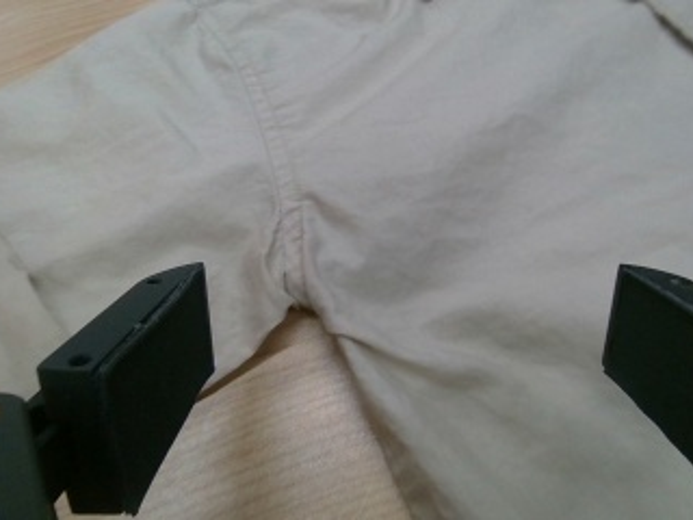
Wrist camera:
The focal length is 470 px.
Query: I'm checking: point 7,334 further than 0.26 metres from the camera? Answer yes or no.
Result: No.
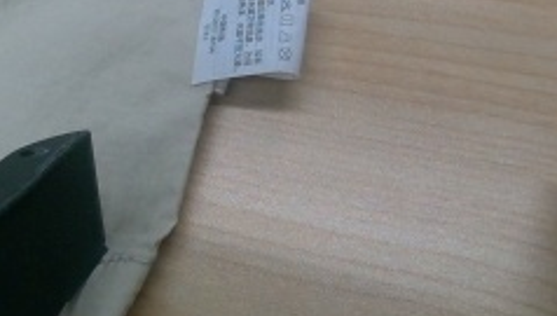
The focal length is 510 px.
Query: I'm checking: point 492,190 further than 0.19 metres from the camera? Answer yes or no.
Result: No.
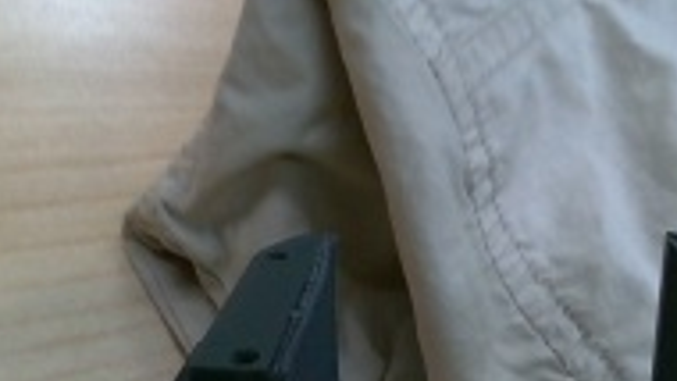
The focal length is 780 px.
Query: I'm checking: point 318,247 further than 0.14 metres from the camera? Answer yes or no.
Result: No.
